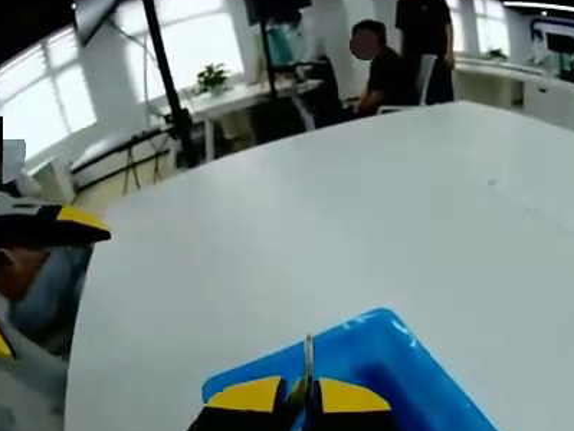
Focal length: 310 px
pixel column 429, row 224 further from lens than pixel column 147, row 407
Yep.

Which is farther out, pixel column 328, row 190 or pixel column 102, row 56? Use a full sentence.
In terms of distance to the camera, between pixel column 328, row 190 and pixel column 102, row 56 the larger belongs to pixel column 102, row 56.

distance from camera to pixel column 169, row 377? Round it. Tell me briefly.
The camera depth at pixel column 169, row 377 is 21 cm.

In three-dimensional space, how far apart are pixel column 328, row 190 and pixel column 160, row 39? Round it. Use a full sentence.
In the real scene, pixel column 328, row 190 and pixel column 160, row 39 are separated by 72 cm, point to point.

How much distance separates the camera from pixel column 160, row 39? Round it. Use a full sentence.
Looking through the camera, pixel column 160, row 39 is about 74 cm away.

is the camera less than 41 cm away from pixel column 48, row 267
Nope.

